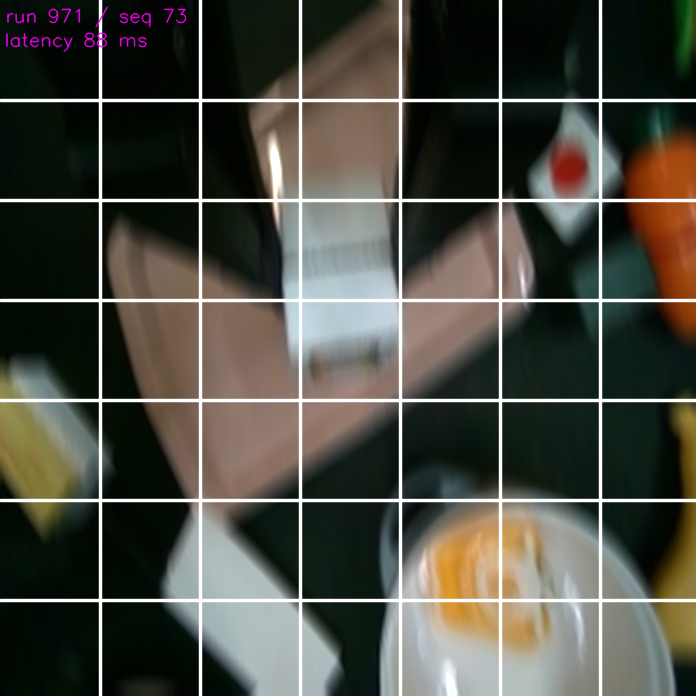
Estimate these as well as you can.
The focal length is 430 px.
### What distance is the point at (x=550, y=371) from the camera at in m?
0.212 meters

